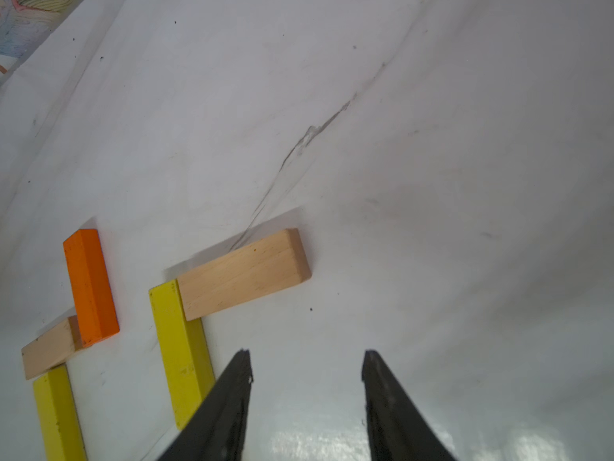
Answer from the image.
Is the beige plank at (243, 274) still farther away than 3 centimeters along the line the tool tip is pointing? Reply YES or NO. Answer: YES.
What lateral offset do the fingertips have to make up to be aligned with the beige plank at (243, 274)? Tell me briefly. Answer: From here, 3.7 centimeters to the left.
